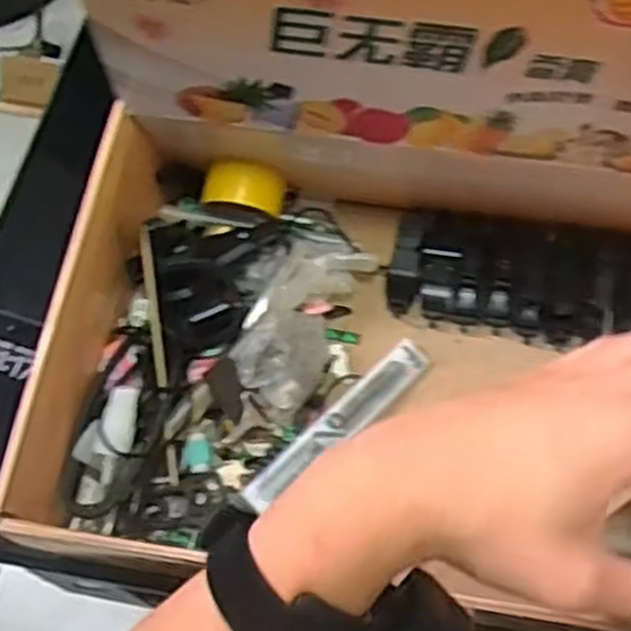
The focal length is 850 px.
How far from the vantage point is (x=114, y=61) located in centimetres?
48.1

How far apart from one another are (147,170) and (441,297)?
210 mm

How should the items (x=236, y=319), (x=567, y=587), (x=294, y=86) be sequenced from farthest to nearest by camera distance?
(x=236, y=319) → (x=294, y=86) → (x=567, y=587)

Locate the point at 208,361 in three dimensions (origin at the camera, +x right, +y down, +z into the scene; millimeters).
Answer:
(-66, 28, 529)

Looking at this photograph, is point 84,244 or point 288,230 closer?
point 84,244

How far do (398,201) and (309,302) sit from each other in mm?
113

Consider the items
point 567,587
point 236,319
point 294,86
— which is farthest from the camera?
point 236,319

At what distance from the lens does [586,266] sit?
0.542 metres

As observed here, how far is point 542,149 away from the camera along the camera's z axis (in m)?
0.474

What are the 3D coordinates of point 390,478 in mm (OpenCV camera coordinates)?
(25, 55, 286)

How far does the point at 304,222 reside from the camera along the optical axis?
593 mm

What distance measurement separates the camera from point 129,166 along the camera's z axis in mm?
529

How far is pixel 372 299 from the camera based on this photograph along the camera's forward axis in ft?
1.902

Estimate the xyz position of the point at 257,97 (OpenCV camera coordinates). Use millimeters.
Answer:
(-32, -121, 475)

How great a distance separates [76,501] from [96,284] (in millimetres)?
127

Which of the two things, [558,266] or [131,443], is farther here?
[558,266]

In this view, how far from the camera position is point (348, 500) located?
29.1 centimetres

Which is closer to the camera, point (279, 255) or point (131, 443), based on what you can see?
point (131, 443)

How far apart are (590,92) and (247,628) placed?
0.302 m

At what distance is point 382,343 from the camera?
0.559 metres

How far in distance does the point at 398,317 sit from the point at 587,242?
0.430 ft

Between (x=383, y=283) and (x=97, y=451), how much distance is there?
219 millimetres

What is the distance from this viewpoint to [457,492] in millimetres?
283
